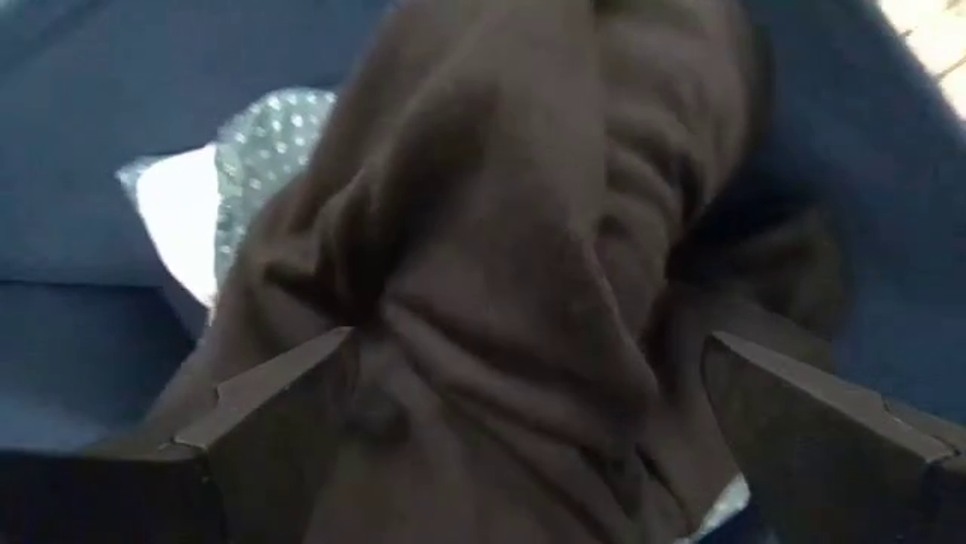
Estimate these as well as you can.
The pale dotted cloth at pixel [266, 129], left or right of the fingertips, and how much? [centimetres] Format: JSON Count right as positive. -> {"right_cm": -8.4}
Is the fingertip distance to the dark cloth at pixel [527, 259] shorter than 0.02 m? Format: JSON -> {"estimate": false}
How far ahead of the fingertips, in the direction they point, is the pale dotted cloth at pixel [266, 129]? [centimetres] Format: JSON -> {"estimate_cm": 7.3}
